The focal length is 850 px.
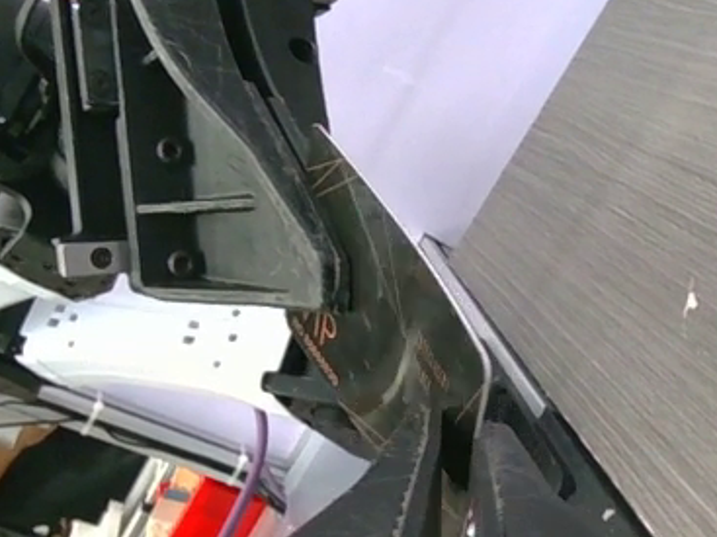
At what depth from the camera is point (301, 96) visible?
0.215 m

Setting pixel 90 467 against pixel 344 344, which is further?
pixel 90 467

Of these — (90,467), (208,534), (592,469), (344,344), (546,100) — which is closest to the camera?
(344,344)

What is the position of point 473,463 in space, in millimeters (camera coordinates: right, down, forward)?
(17, 29, 123)

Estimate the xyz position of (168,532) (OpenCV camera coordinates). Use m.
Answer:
(-0.191, 0.270, 0.870)

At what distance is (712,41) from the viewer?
1.733 ft

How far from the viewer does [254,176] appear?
0.633 feet

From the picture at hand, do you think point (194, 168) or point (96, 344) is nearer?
point (194, 168)

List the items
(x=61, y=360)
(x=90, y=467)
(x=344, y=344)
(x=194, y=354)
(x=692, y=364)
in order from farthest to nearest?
(x=90, y=467) > (x=61, y=360) > (x=194, y=354) > (x=692, y=364) > (x=344, y=344)

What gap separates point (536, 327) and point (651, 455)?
16.9 centimetres

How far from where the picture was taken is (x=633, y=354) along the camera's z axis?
1.500 feet

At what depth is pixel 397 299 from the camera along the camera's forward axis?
0.536 ft

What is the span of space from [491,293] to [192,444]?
0.358m

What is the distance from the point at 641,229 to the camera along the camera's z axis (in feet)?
1.657

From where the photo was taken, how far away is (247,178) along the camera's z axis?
8.07 inches

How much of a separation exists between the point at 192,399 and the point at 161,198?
621mm

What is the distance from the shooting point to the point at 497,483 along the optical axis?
10.5cm

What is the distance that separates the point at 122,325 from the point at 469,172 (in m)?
0.378

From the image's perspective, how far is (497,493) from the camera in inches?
4.00

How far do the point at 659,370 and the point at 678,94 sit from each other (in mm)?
204

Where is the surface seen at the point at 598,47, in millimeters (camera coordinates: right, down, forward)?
(193, -176, 673)
